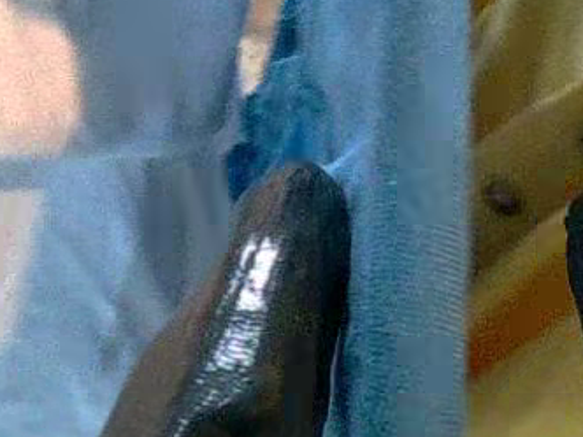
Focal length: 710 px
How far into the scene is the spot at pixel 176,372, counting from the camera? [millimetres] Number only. 66
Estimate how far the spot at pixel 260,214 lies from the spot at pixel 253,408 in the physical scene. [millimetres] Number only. 27
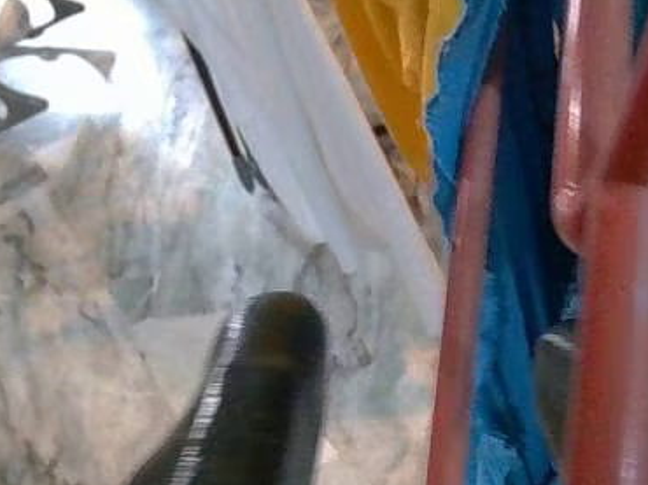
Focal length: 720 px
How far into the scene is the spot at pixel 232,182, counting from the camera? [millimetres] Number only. 1348
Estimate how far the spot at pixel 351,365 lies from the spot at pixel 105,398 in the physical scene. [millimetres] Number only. 389
